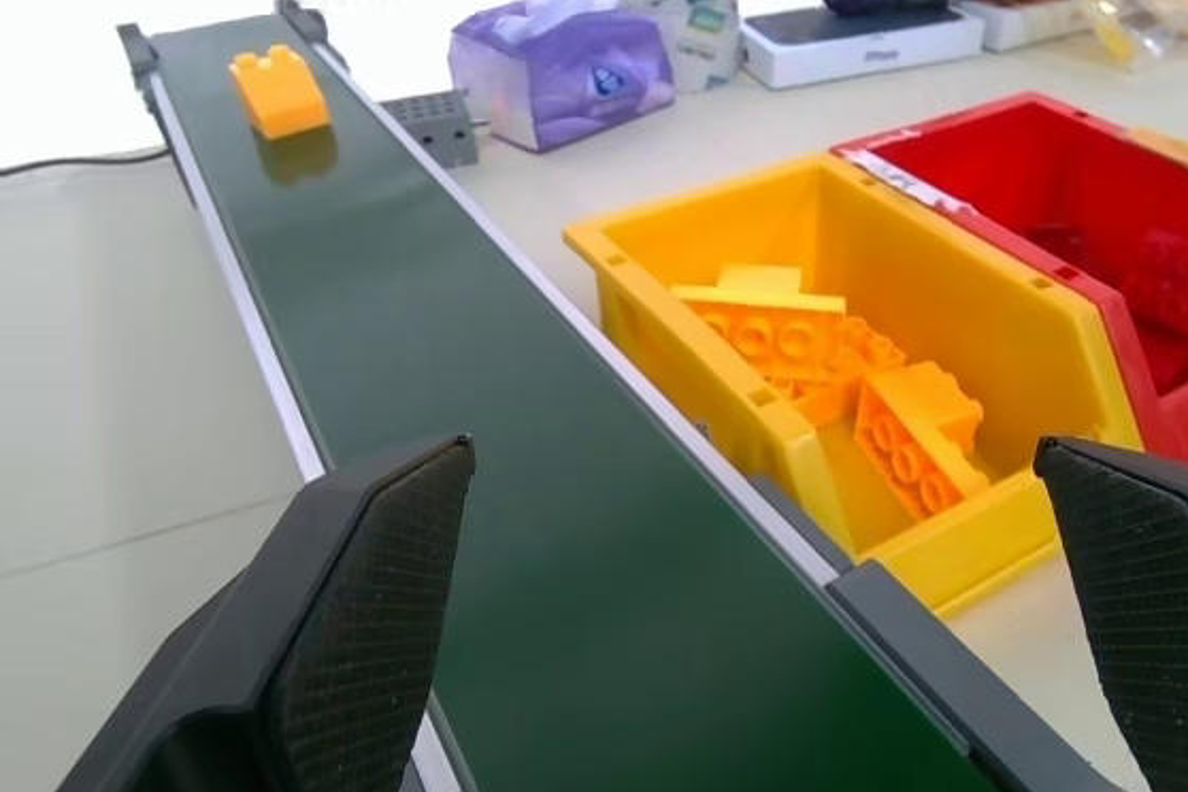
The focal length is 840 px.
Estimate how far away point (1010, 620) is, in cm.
25.3
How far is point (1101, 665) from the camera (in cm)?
9.0
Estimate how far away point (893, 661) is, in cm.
16.1
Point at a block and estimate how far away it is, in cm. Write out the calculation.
Position in the image: (279, 90)
Endpoints: (243, 103), (314, 79)
Apparent span = sqrt((314 - 243)^2 + (103 - 79)^2) = 75 px
Actual span: about 3.5 cm
Depth = focal length * actual span / apparent span = 840 * 3.5 / 75 = 39.2 cm
